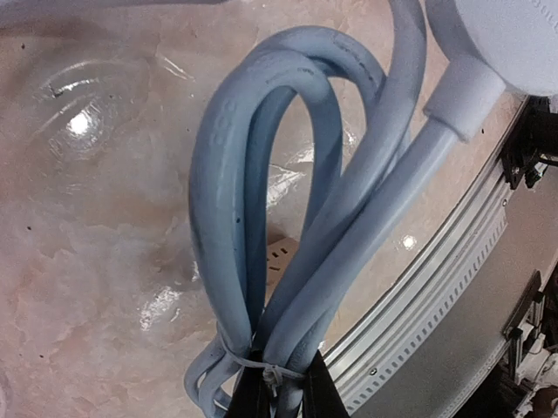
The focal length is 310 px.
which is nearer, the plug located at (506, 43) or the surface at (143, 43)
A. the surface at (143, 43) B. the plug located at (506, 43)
B
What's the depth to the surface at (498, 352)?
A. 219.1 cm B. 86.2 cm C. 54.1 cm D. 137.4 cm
C
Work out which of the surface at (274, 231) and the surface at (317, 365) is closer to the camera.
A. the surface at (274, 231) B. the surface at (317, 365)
B
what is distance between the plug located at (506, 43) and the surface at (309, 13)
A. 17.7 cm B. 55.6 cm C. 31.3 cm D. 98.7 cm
A
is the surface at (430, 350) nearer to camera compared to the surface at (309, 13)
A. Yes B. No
B
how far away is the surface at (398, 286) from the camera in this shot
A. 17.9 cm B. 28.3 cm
B
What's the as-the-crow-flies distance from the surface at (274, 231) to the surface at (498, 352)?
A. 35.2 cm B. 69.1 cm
B
